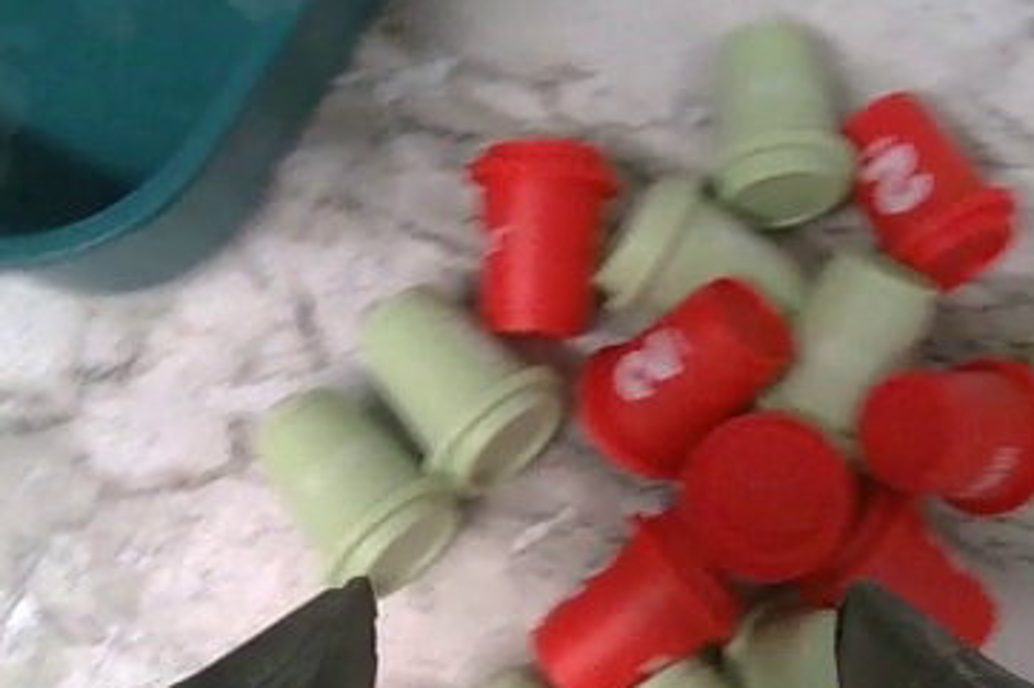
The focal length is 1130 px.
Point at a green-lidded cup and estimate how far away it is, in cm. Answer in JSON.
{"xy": [481, 412], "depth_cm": 24.3}
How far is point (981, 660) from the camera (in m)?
0.114
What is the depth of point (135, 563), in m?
0.269
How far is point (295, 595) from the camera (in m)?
0.271
